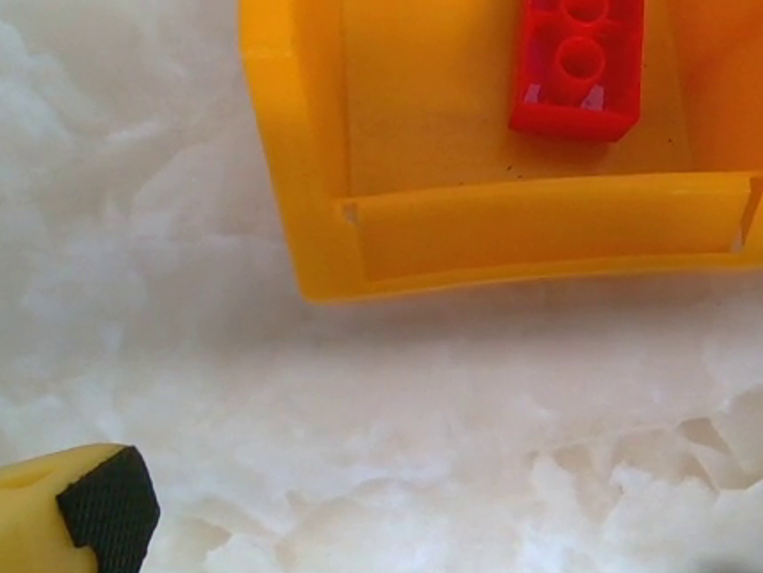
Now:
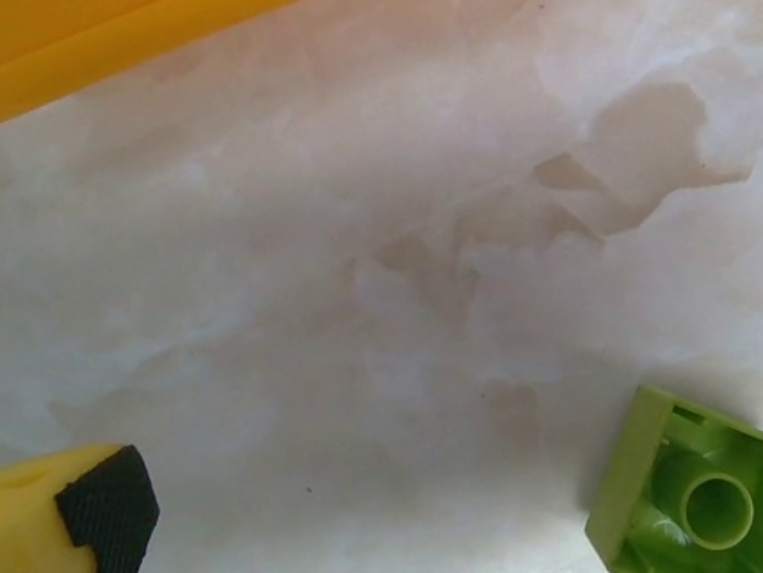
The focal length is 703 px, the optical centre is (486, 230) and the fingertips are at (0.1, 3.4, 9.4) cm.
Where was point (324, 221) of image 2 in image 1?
[525, 417]
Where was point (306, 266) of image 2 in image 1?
[503, 446]
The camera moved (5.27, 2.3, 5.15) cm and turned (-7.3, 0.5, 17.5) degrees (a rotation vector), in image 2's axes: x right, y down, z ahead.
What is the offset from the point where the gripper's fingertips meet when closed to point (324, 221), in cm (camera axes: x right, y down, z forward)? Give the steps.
Match in image 1: (525, 417)
Lens distortion: small
Without the rotation = (525, 417) rotated by (7.3, -0.5, -17.5) degrees = (558, 306)
Shift in x = 558 - 324 = 234 px
Pixels from centre = 558 - 486 = 72 px
Depth = (focal length × move right - pixels from centre × move ahead) / shift = (703 × 5.27 - 72 × 5.15) / 234 = (3704.81 - 370.8) / 234 = 3334.01 / 234 = 14.2 cm
Right of the camera = (x - centre x) × depth / focal length = (324 - 486) × 14.2 / 703 = -3.3 cm
Down from the camera = (y - centre y) × depth / focal length = (221 - 230) × 14.2 / 703 = -0.2 cm
From the fingertips = (right, down, depth) - fingertips = (-3.3, -0.2, 14.2) - (0.1, 3.4, 9.4) = (-3.4, -3.6, 4.8) cm
Would closing now pinch that exact spot? no
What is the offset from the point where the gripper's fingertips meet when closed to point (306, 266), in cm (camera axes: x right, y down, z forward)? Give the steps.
Match in image 1: (503, 446)
Lens distortion: small
Without the rotation = (503, 446) rotated by (7.3, -0.5, -17.5) degrees = (545, 339)
Shift in x = 545 - 306 = 239 px
Pixels from centre = 545 - 486 = 59 px
Depth = (focal length × move right - pixels from centre × move ahead) / shift = (703 × 5.27 - 59 × 5.15) / 239 = (3704.81 - 303.85) / 239 = 3400.96 / 239 = 14.2 cm
Right of the camera = (x - centre x) × depth / focal length = (306 - 486) × 14.2 / 703 = -3.6 cm
Down from the camera = (y - centre y) × depth / focal length = (266 - 230) × 14.2 / 703 = 0.7 cm
From the fingertips = (right, down, depth) - fingertips = (-3.6, 0.7, 14.2) - (0.1, 3.4, 9.4) = (-3.7, -2.7, 4.8) cm
Would closing now pinch that exact spot? no
